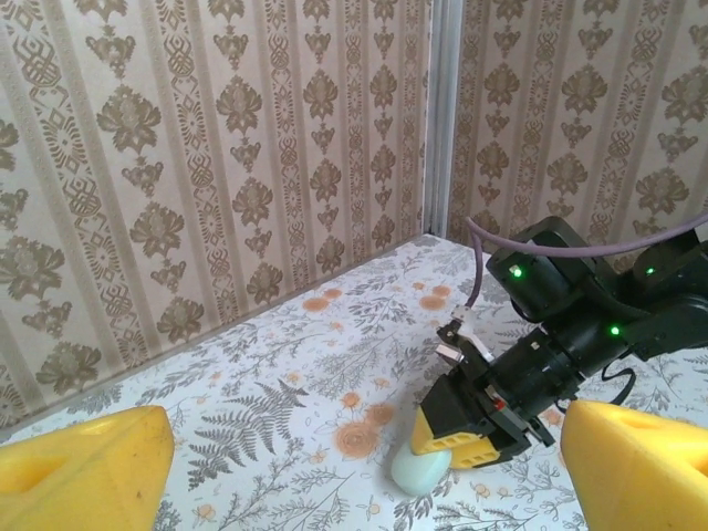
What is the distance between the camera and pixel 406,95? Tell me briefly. Looks like 79.0 cm.
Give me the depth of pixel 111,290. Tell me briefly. Approximately 52.8 cm.
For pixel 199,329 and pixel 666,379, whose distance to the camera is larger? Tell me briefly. Looks like pixel 199,329.
